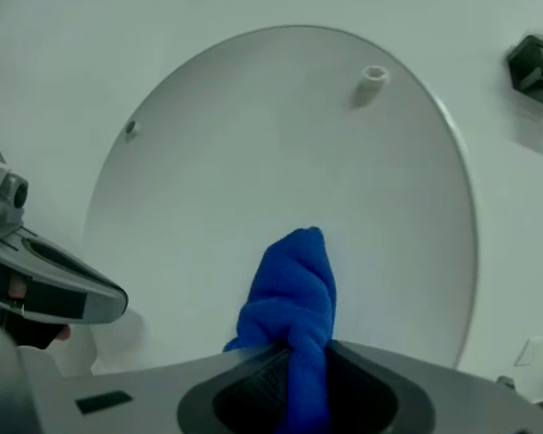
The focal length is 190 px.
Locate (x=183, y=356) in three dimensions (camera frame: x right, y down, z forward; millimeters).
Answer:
(-97, 138, 162)

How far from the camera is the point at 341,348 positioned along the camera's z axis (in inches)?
3.00

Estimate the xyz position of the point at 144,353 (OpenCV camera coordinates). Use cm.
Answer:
(-15.6, 15.0, 17.4)

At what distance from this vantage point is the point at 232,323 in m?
0.152

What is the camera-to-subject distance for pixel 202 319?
6.45 inches

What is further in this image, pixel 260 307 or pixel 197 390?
pixel 260 307

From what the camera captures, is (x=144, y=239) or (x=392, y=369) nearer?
(x=392, y=369)

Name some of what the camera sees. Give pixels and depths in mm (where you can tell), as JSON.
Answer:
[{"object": "cloth", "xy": [292, 297], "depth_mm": 102}, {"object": "raised lid", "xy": [282, 140]}]

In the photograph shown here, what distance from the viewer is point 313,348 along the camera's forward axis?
0.268ft

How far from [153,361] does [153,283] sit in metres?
0.091

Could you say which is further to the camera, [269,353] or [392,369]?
[269,353]

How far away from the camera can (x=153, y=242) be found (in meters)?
0.201

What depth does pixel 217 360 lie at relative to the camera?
70mm

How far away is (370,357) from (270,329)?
5.6 centimetres

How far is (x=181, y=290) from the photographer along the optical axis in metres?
0.179

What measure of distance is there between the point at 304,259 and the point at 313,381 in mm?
70

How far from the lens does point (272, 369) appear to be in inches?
2.72

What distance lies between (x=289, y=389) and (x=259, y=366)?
1.28 inches
